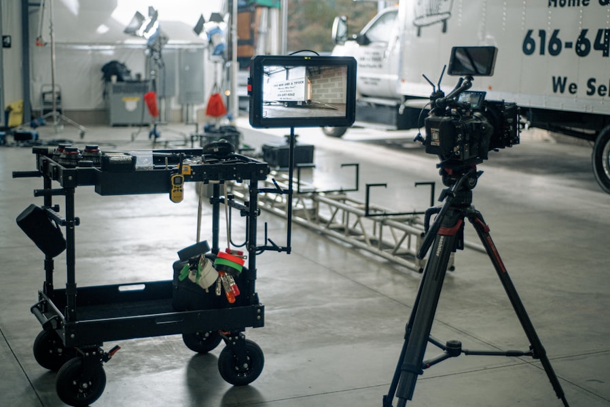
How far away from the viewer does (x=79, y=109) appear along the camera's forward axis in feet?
62.6

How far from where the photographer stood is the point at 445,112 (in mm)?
4009

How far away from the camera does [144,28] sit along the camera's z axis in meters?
16.4

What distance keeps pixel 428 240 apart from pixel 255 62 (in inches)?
56.3

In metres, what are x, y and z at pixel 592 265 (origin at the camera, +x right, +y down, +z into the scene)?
(2.62, 0.56, 7.48)

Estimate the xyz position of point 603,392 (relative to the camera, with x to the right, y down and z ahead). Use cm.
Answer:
(167, 106, 461)

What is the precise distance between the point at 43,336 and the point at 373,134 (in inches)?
565

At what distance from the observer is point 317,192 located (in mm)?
8782

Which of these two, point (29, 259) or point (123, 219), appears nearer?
point (29, 259)

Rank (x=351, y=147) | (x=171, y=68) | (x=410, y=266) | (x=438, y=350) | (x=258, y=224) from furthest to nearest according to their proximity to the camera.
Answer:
(x=171, y=68), (x=351, y=147), (x=258, y=224), (x=410, y=266), (x=438, y=350)

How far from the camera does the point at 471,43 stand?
508 inches

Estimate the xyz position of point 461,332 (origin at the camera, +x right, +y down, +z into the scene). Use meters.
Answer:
(1.07, 0.88, 5.60)

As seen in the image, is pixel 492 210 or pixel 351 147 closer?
pixel 492 210

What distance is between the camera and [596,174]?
1137 centimetres

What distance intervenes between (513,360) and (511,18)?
25.9ft

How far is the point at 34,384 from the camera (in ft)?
14.8

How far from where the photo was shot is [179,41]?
60.3 feet

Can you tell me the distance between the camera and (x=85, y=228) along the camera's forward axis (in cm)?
853

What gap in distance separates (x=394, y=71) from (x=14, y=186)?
7534 millimetres

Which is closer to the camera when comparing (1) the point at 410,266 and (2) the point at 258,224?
(1) the point at 410,266

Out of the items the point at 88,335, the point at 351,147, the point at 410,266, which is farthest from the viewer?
the point at 351,147

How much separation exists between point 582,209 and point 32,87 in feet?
42.2

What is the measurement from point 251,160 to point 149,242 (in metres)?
3.49
